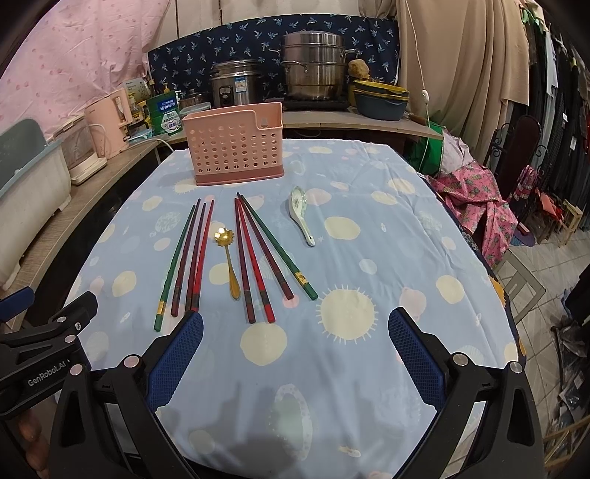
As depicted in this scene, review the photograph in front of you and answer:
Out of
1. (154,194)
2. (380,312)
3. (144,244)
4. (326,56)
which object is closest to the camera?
(380,312)

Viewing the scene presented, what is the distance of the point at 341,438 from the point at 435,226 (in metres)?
0.337

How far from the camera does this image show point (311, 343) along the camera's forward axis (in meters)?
0.211

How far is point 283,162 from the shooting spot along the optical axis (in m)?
0.505

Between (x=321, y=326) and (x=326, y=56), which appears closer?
(x=321, y=326)

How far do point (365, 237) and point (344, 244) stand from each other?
35 mm

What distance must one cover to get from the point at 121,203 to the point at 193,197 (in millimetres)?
456

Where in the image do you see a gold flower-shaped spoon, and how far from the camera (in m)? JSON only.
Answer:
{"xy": [228, 258], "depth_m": 0.296}

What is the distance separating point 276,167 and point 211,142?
0.461ft

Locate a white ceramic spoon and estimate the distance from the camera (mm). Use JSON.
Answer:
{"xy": [297, 201], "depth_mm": 370}

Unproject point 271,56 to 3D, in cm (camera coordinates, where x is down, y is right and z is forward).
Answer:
(-100.1, -13.2, 95.7)

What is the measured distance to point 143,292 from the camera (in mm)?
252

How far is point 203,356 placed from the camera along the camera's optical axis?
0.651ft

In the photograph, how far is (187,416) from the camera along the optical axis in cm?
14.9

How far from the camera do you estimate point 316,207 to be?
14.57 inches

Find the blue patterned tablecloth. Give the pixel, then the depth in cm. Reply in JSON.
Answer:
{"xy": [388, 258], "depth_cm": 28.7}

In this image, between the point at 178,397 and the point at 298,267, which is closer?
the point at 178,397

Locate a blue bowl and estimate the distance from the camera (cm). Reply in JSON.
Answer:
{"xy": [380, 102], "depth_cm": 71.8}

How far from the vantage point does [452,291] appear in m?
0.241

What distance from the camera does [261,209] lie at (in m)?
0.369

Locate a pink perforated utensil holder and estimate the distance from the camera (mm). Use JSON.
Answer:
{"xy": [236, 143], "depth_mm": 394}

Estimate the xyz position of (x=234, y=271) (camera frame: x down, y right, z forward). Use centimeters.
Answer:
(3.9, -7.6, 28.0)
